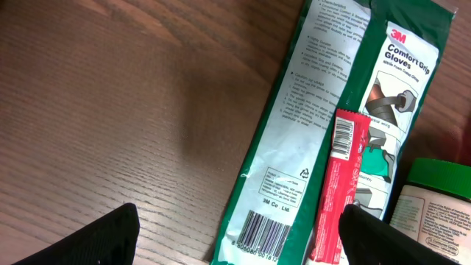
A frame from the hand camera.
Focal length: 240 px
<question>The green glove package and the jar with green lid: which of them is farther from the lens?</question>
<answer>green glove package</answer>
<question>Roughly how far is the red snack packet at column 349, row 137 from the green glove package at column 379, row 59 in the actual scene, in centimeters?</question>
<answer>7.2</answer>
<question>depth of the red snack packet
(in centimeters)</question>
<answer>19.3</answer>
